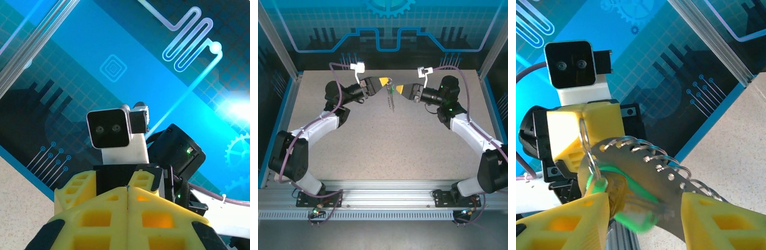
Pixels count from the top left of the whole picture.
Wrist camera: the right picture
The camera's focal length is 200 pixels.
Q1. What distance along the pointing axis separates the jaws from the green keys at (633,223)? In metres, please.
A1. 0.009

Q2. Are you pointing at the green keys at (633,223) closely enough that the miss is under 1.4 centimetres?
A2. no

